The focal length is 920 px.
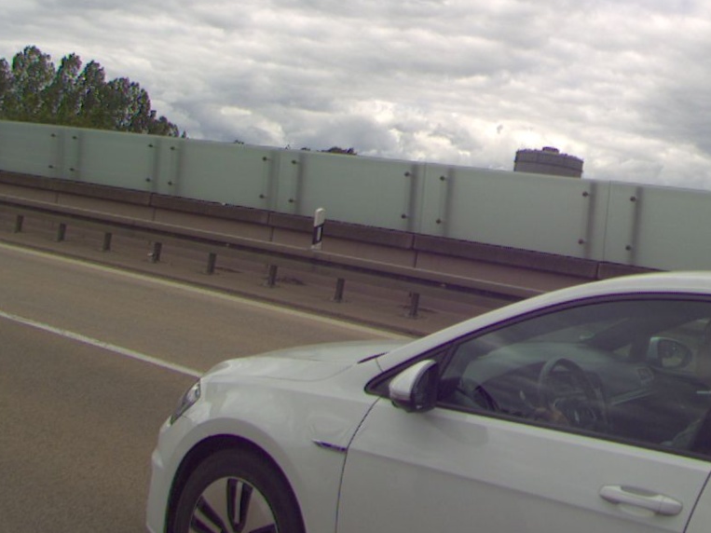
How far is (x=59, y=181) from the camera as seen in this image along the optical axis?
1937cm

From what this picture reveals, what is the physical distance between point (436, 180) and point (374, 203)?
1.29 m

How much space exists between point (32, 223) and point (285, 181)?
6979 mm

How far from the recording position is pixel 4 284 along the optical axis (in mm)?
11495

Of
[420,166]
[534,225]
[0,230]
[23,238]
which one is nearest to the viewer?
[534,225]

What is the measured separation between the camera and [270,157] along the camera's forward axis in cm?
1560

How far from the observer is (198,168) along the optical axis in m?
16.7

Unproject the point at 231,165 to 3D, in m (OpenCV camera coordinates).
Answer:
(-2.00, -1.68, 16.13)

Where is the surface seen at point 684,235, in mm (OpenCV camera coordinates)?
(4020, -368, 10748)

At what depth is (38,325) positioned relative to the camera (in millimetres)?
8849

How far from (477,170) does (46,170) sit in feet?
34.3

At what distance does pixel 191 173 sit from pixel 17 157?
17.6ft

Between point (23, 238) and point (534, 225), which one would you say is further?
point (23, 238)

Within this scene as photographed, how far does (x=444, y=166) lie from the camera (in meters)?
13.2

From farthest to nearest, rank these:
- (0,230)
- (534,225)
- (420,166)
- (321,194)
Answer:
(0,230)
(321,194)
(420,166)
(534,225)

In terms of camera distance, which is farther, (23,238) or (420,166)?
(23,238)

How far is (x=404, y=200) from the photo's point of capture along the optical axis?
45.1 ft

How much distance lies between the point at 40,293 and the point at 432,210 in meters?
5.18

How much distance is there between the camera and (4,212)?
18155 millimetres

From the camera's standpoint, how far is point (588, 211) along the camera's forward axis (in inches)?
455

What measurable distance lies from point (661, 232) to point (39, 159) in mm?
13631

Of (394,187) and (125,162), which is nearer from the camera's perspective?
(394,187)

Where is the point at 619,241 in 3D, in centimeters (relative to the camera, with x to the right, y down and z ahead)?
(337, -30, 1135)
